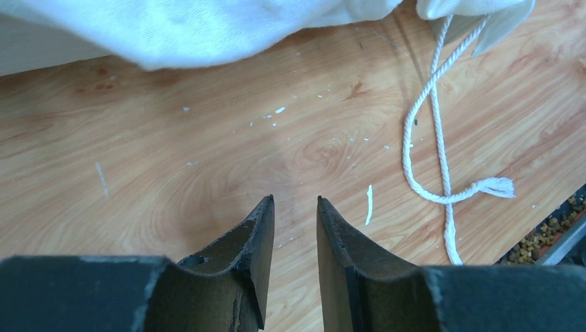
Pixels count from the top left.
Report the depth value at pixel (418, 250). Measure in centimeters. 25.7 centimeters.
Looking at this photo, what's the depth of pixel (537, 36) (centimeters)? 37.1 centimeters.
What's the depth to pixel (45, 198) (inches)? 7.0 inches.
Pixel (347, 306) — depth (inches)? 2.4 inches.
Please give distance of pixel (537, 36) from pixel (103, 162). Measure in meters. 0.490 meters.
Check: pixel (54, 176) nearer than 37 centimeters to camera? Yes.
